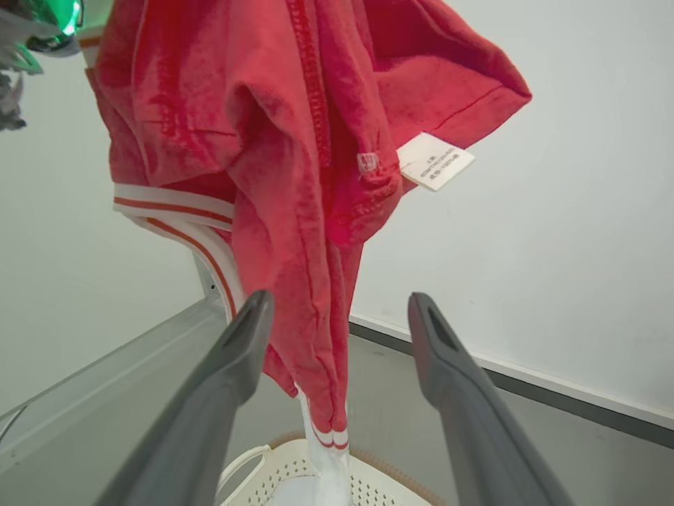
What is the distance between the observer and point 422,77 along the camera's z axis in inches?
6.75

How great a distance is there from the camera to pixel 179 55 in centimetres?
13.2

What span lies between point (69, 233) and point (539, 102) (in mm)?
843

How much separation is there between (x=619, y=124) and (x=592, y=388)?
1.510 ft

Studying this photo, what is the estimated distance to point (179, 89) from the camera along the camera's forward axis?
0.14 meters

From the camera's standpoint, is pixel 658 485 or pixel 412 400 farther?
pixel 412 400

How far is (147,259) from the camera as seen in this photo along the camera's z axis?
0.79 m

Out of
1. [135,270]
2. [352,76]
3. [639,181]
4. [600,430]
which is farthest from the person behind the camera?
[135,270]

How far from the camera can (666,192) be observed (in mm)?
443

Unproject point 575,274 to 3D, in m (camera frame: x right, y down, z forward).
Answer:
(0.395, 0.035, 0.548)

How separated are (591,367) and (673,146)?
38.5cm

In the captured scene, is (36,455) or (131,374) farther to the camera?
(131,374)

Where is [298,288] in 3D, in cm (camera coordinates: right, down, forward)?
(-1.6, 1.5, 14.1)

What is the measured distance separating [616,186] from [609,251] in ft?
0.33

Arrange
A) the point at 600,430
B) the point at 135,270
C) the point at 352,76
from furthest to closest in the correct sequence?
the point at 135,270
the point at 600,430
the point at 352,76

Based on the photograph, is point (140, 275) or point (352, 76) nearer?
point (352, 76)

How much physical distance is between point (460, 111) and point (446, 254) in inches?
20.94

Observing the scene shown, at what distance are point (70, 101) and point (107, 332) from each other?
46.1cm

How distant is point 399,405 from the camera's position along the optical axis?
702 mm

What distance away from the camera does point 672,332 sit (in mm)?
490

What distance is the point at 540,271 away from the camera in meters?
0.58

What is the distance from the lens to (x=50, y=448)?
2.057 feet

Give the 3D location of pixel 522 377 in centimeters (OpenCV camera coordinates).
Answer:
(37.7, 25.3, 65.8)
